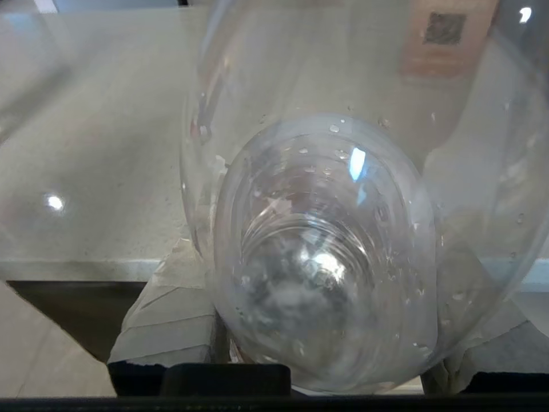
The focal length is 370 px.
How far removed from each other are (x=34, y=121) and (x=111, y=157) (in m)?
0.158

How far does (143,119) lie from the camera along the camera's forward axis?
48.8 centimetres

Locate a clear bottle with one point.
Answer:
(349,229)

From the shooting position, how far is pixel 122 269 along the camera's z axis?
34.3 centimetres

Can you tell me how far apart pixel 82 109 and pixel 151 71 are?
0.394ft

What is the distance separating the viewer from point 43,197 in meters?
0.403

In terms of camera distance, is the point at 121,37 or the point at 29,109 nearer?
the point at 29,109

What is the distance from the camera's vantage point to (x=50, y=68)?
23.58 inches

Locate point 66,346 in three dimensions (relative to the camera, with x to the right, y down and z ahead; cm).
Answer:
(-65.2, 44.0, 115.5)

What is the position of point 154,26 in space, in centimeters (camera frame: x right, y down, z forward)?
(-22.2, -33.2, 68.3)

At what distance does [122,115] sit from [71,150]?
0.083 m

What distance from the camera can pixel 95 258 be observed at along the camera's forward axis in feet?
1.126

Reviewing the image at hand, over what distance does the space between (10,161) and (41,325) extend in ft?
3.231

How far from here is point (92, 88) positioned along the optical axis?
55.0 centimetres

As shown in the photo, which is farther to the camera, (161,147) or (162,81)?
(162,81)

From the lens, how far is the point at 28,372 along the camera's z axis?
1.111 m

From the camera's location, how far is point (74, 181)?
0.416m

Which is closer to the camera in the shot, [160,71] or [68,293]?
[68,293]
